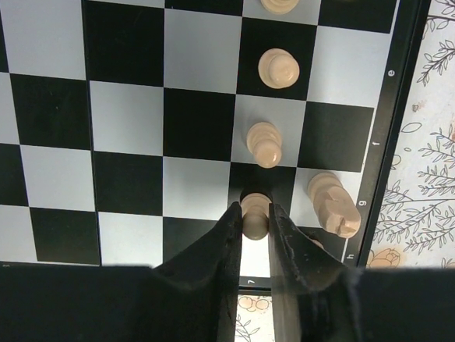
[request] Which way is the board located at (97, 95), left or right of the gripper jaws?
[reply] left
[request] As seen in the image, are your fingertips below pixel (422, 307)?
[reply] no
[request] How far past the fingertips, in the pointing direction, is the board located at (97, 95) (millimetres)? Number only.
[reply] 37
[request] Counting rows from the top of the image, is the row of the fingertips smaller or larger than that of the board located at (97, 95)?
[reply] larger
